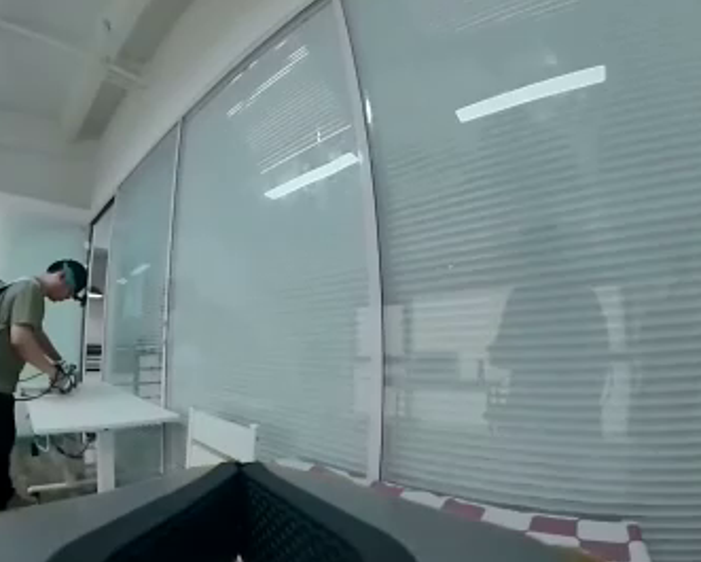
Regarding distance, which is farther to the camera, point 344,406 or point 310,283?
point 310,283

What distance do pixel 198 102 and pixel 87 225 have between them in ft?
6.968

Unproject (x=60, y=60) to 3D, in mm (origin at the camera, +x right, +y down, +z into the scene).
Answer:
(-2233, -1984, 1692)

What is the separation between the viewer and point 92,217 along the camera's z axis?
94.98 inches

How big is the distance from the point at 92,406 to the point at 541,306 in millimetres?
1618

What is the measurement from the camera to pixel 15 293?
0.954m

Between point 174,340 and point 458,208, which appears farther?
point 174,340

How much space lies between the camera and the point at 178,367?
1.211 m

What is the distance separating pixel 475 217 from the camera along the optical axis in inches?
27.73

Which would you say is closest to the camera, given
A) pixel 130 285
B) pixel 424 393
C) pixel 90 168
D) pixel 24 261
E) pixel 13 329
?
pixel 424 393

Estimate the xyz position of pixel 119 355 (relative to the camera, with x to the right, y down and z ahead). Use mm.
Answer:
(-1397, 453, 1590)

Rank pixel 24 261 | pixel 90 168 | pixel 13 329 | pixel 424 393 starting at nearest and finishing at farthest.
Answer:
pixel 424 393, pixel 13 329, pixel 24 261, pixel 90 168

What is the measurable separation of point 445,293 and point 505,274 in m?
0.127

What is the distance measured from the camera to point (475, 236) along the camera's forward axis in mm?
700

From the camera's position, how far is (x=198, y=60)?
4.934 ft

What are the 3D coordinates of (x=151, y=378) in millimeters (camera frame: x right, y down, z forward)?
(-966, 487, 1330)

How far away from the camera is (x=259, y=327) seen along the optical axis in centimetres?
99.2

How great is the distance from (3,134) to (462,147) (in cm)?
386.6

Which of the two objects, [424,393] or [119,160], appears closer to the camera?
[424,393]

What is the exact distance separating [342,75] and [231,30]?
91.7 centimetres

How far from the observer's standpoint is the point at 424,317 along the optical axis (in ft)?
2.403

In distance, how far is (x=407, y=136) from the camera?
0.811m

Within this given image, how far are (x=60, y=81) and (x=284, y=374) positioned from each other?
10.792ft
